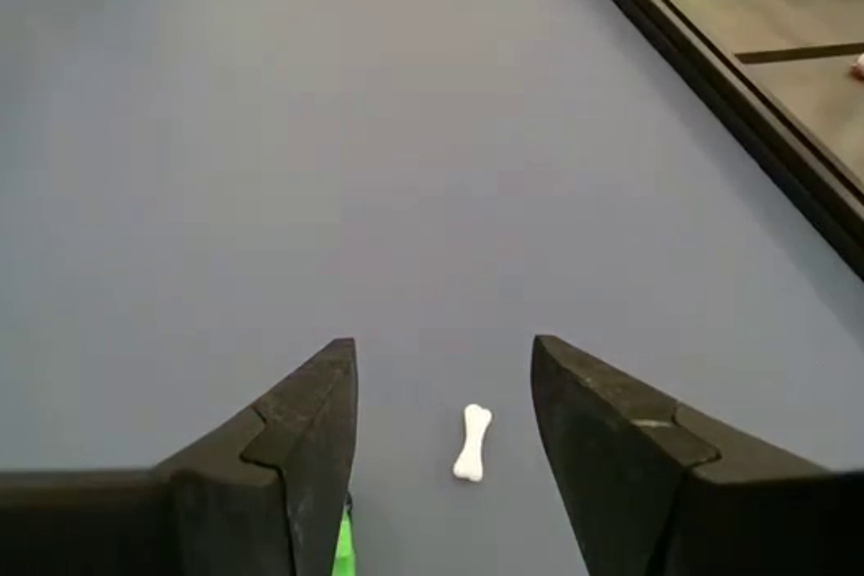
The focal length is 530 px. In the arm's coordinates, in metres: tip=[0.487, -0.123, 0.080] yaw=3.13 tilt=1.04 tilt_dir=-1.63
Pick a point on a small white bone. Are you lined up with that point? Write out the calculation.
Small white bone: at (473, 442)
Where the gripper would land if lowered straight down: (401, 492)
Gap right in the picture: about 0.024 m
Gap up in the picture: about 0.015 m
Picture right, in the arm's axes = (cos(yaw), sin(yaw)) = (cos(3.13), sin(3.13)) = (-1.000, 0.012)
Picture up, in the arm's axes = (-sin(yaw), cos(yaw)) = (-0.012, -1.000)
Move = gap right * picture right + gap up * picture up = 0.024 * (-1.000, 0.012) + 0.015 * (-0.012, -1.000) = (-0.024, -0.015) m
Goal = tip + move = (0.487, -0.123) + (-0.024, -0.015) = (0.463, -0.138) m
Length of the move = sqrt((-0.024)^2 + (-0.015)^2) = 0.028 m
Lined up (within 0.02 m)? 0.028 >= 0.02, so no
